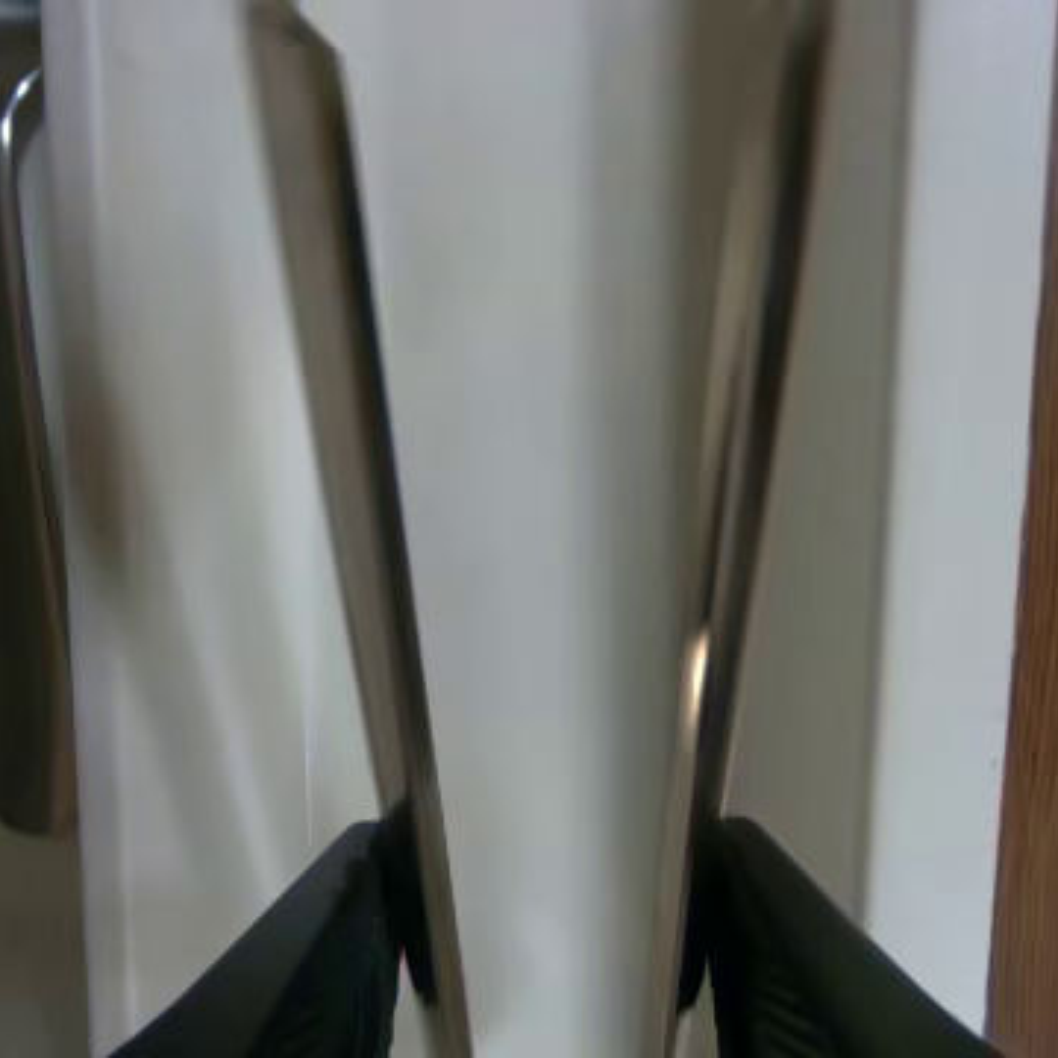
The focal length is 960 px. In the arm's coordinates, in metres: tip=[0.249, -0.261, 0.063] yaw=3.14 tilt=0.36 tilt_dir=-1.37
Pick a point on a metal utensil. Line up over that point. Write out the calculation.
Metal utensil: at (33, 724)
Spot straight below the gripper: (585, 686)
Error right in the image ≈ -0.098 m
Error up in the image ≈ -0.009 m
Image right, in the arm's axes = (cos(yaw), sin(yaw)) = (cos(3.14), sin(3.14)) = (-1.000, 0.002)
Image up, in the arm's axes = (-sin(yaw), cos(yaw)) = (-0.002, -1.000)
Move = error right · image right + error up · image up = -0.098 · (-1.000, 0.002) + (-0.009) · (-0.002, -1.000) = (0.098, 0.009) m
Target = tip + move = (0.249, -0.261) + (0.098, 0.009) = (0.347, -0.252) m
Length of the move = √(0.098² + 0.009²) = 0.098 m
Lined up already (within 0.02 m)? 0.098 ≥ 0.02, so no
